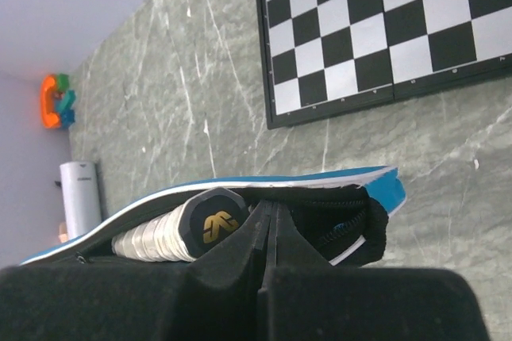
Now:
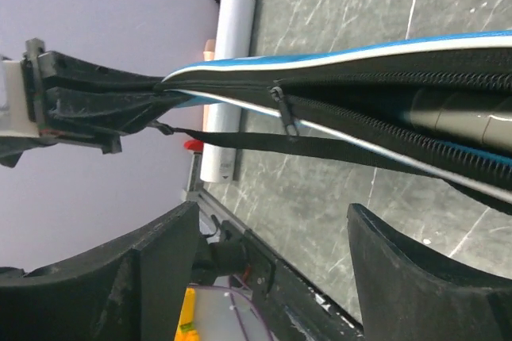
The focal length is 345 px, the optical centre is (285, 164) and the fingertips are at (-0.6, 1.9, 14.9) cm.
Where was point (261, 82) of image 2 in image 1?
[70, 256]
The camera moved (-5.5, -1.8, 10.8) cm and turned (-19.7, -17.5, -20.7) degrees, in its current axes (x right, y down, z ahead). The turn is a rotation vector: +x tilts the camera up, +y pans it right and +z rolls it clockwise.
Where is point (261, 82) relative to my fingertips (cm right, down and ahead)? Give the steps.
Match in image 1: (70, 256)
Lens distortion: small
Corrected for the turn = (70, 256) rotated by (19.7, 17.5, 20.7) degrees = (199, 79)
Shift in x = 199 − 261 = -62 px
Pixels from centre = 199 − 285 = -86 px
Depth = (focal length × move right − pixels from centre × move ahead) ÷ shift = (345 × (-5.5) − (-86) × 10.8) ÷ (-62) = (-1897.5 − (-928.8)) ÷ (-62) = -968.7 ÷ (-62) = 15.6 cm
Right of the camera = (x − centre x) × depth ÷ focal length = (261 − 285) × 15.6 ÷ 345 = -1.1 cm
Down from the camera = (y − centre y) × depth ÷ focal length = (82 − 164) × 15.6 ÷ 345 = -3.7 cm
Offset = (right, down, depth) − fingertips = (-1.1, -3.7, 15.6) − (-0.6, 1.9, 14.9) = (-0.5, -5.6, 0.7) cm
Between the fingers? no
